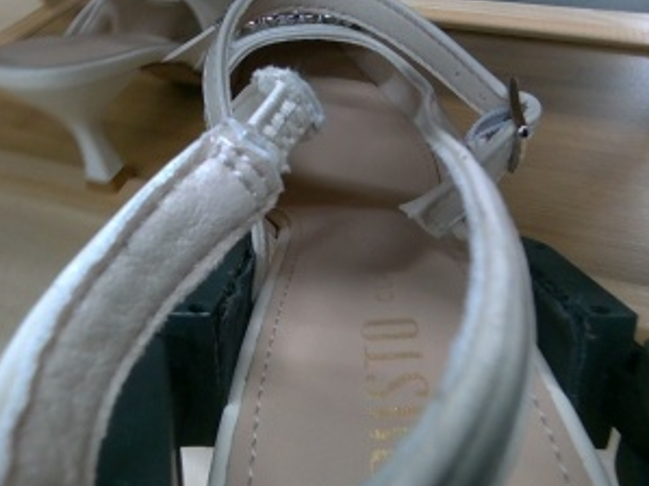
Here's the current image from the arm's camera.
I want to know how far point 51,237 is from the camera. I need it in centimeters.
22.1 centimeters

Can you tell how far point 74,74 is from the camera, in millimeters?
169 millimeters

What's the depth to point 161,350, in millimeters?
69 millimeters

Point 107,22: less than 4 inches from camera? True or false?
false

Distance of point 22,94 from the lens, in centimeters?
17.1 centimeters

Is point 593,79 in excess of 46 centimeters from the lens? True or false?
false

